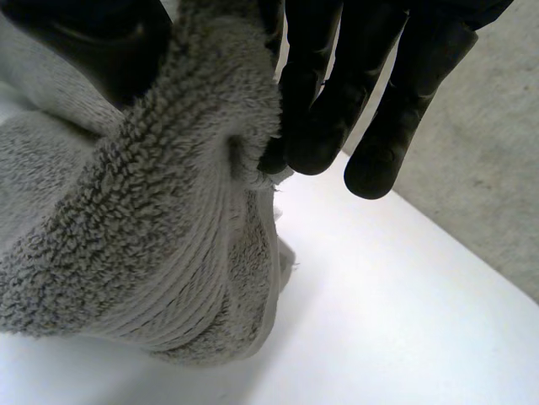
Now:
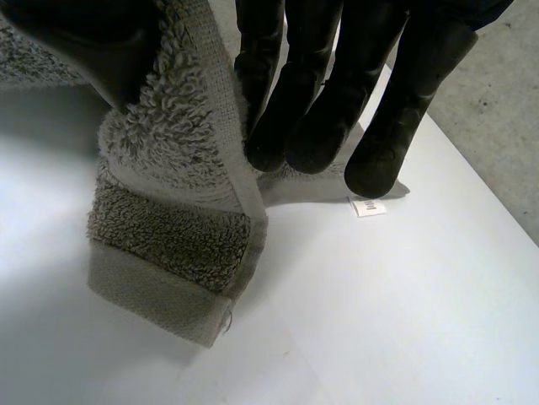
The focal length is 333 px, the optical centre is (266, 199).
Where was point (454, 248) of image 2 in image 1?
[377, 260]
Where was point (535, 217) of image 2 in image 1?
[444, 214]
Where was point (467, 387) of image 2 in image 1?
[407, 381]
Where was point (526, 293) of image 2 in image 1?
[450, 282]
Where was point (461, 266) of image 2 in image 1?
[387, 274]
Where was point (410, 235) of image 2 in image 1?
[334, 259]
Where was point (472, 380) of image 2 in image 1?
[410, 374]
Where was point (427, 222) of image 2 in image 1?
[349, 243]
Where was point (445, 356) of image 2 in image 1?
[382, 359]
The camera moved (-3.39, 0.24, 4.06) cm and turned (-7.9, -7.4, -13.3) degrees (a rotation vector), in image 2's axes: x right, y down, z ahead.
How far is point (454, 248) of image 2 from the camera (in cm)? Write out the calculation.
Same point in image 1: (377, 260)
Lens distortion: small
With the camera's turn undone = (377, 260) rotated by (7.9, 7.4, 13.3) degrees = (411, 245)
Shift in x = 411 - 454 = -43 px
Pixels from centre = 411 - 266 = 145 px
Depth = (focal length · move right - pixels from centre · move ahead) / shift = (333 · (-3.39) - 145 · 4.06) / (-43) = (-1128.87 - 588.7) / (-43) = -1717.57 / (-43) = 39.9 cm
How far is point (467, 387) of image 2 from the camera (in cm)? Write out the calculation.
Same point in image 1: (407, 381)
Lens distortion: small
With the camera's turn undone = (407, 381) rotated by (7.9, 7.4, 13.3) degrees = (407, 365)
Shift in x = 407 - 467 = -60 px
Pixels from centre = 407 - 266 = 141 px
Depth = (focal length · move right - pixels from centre · move ahead) / shift = (333 · (-3.39) - 141 · 4.06) / (-60) = (-1128.87 - 572.46) / (-60) = -1701.33 / (-60) = 28.4 cm
